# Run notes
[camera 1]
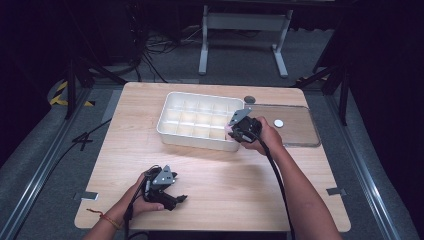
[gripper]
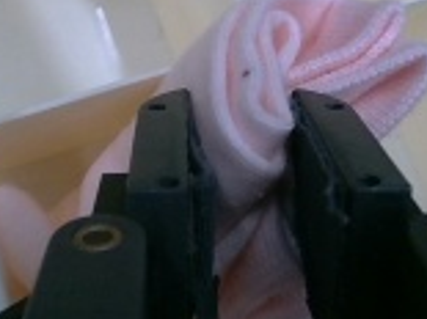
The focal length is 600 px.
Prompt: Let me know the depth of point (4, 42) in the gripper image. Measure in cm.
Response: 16.1

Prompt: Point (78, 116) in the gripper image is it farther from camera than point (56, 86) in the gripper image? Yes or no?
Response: No

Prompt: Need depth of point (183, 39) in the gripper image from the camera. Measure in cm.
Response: 17.3

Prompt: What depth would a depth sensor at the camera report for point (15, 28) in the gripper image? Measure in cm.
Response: 16.3

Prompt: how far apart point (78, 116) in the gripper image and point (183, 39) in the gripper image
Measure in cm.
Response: 4.9

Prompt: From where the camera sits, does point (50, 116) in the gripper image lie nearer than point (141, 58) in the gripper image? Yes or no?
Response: Yes

